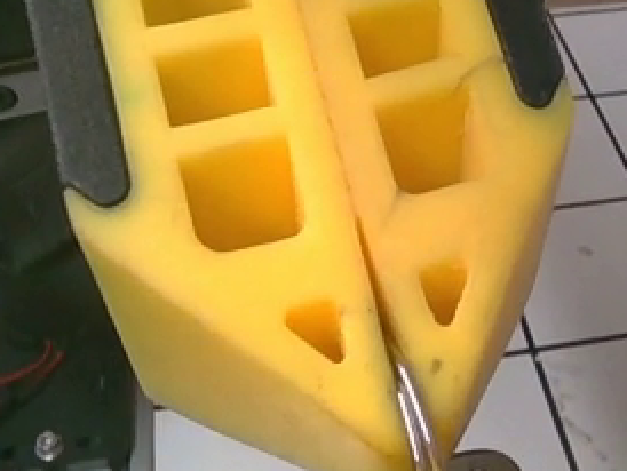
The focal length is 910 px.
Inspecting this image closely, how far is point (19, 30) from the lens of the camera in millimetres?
132

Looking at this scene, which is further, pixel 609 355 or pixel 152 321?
pixel 609 355

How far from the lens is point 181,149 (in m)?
0.088

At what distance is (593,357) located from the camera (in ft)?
1.534

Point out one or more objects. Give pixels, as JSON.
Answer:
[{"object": "keyring", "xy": [417, 437]}]

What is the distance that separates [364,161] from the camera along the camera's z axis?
3.53 inches

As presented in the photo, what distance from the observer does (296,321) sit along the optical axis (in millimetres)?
86

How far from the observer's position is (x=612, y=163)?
1.856 feet

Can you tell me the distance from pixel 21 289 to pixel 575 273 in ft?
0.962

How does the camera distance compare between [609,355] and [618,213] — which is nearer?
[609,355]

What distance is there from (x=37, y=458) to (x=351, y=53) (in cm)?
39.4

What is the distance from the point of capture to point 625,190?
0.549 meters

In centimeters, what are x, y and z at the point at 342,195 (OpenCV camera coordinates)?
(0.3, -0.4, 8.8)

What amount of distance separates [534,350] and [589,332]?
33 mm

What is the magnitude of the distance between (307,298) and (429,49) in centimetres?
3.3

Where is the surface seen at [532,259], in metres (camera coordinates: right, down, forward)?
(0.023, 0.003, 0.094)

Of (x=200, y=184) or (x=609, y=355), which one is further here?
(x=609, y=355)

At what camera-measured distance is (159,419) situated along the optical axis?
0.460 meters
